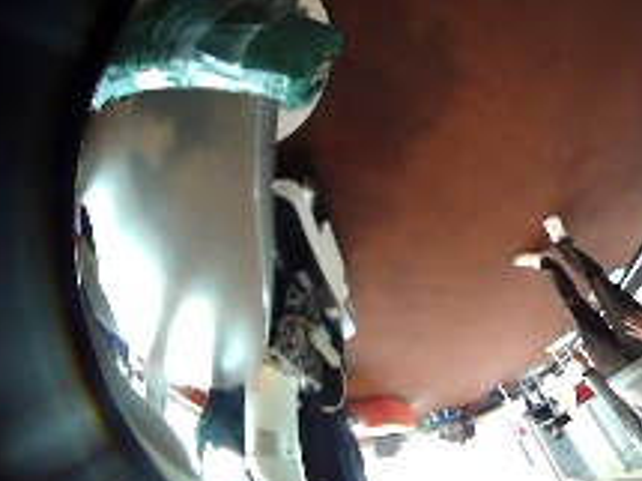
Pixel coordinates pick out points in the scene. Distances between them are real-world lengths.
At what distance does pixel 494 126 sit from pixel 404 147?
30.0cm

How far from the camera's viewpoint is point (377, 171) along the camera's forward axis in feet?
2.233

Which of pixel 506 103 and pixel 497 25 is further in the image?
pixel 506 103

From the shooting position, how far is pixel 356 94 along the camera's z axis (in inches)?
21.91

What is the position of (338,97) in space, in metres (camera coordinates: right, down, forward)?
(0.007, -0.368, 0.570)

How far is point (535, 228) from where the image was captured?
663 mm

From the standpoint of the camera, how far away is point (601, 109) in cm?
26.9

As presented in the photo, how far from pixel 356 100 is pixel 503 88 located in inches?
17.24

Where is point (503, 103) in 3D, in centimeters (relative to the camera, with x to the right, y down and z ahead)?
(47.7, -43.1, 44.1)

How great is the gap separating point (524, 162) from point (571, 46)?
47.4cm

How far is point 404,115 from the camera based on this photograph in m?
0.560

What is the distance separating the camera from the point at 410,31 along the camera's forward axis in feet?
1.390

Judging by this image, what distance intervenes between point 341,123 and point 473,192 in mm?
493

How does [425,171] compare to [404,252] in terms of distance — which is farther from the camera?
[404,252]

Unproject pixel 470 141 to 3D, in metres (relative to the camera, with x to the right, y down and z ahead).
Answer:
(0.419, -0.313, 0.546)

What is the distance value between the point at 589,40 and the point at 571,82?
0.188m

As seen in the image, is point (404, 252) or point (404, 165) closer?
point (404, 165)

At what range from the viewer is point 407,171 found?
659 mm

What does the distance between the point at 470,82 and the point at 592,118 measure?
56.9 centimetres

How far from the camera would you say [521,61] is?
0.347 metres

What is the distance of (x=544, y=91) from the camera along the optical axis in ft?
1.177
